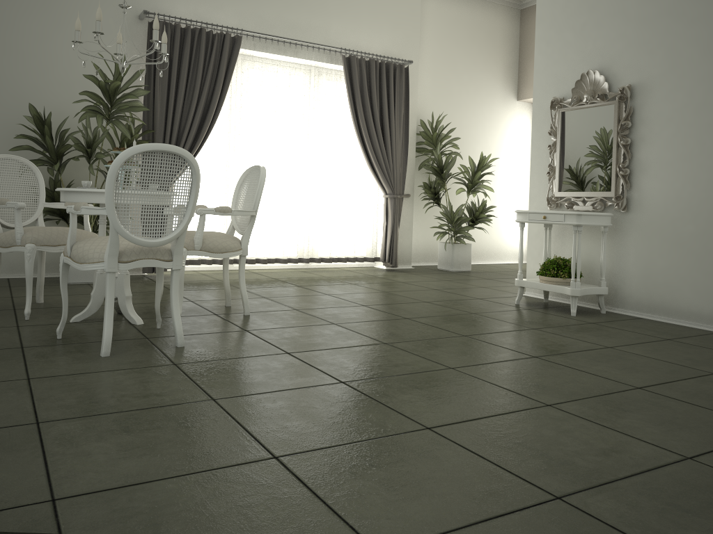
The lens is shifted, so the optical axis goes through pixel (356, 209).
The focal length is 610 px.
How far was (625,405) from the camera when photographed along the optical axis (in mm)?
2540

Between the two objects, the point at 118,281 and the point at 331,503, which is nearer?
the point at 331,503

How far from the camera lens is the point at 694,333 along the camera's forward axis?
13.8 ft

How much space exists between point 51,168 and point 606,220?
15.8ft

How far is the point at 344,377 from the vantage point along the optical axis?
2.80 metres

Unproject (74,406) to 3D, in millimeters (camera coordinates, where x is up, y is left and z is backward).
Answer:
(-734, 1048, -2281)

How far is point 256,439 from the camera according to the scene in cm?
202

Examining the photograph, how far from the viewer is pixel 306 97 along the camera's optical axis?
723cm

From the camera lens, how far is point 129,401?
7.74 feet

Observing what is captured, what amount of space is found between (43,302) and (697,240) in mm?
4760

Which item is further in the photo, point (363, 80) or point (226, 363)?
point (363, 80)

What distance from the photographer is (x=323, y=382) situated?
2714 millimetres

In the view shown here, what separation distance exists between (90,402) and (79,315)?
65.4 inches

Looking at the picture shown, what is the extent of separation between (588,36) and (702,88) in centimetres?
119

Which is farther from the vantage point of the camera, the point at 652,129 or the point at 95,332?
the point at 652,129

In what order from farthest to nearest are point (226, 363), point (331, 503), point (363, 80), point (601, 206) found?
point (363, 80) > point (601, 206) > point (226, 363) > point (331, 503)

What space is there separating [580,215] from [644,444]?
281 cm

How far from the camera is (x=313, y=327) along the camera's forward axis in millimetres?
3934

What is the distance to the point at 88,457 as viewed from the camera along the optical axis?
6.04ft

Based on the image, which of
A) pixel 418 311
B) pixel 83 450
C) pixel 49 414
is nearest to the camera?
pixel 83 450

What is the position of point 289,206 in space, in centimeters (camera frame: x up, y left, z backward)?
(3, 77, -707)

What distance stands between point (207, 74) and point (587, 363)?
4.76 m

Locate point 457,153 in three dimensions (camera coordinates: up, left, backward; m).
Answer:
(0.74, -1.34, -8.15)
